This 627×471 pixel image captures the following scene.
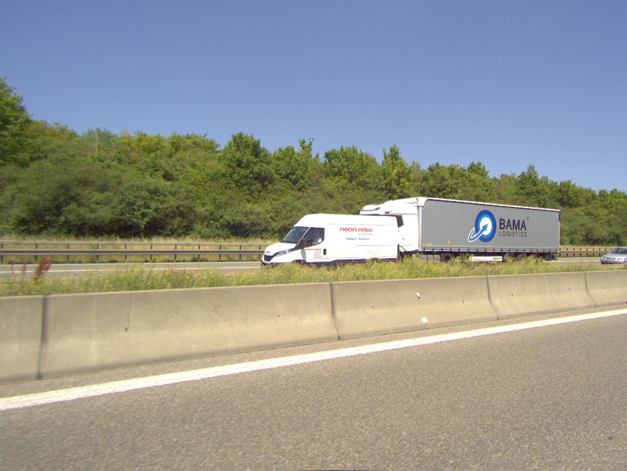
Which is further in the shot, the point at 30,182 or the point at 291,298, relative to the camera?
the point at 30,182

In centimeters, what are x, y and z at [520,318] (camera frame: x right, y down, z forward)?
(392, 150, 704)

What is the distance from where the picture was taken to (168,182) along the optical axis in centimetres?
3439

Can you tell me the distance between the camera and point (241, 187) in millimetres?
39109

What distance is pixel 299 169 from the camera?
4433cm

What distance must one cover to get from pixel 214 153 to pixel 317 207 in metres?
12.2

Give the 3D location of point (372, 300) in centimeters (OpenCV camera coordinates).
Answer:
(95, 102, 620)

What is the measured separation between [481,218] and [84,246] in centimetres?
2346

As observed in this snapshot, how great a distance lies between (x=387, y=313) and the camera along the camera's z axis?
6.20 metres

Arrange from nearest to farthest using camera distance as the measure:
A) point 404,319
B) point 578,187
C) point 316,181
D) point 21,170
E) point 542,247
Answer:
point 404,319 < point 542,247 < point 21,170 < point 316,181 < point 578,187

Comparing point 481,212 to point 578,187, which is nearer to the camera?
point 481,212

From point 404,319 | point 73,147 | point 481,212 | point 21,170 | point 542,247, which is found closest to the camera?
point 404,319

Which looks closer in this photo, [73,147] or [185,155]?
[73,147]

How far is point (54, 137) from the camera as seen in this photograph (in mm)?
38617

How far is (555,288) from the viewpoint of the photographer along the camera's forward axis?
8.43 m

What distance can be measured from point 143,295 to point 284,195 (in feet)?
114

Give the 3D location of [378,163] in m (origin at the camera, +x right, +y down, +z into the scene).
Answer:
(10.46, -11.01, 60.99)

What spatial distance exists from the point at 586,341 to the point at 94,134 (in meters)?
46.5

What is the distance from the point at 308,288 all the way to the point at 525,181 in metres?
70.8

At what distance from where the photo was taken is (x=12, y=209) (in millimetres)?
28482

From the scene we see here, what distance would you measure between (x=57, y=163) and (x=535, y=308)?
109ft

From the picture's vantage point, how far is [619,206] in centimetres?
6619

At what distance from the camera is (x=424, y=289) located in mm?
6702
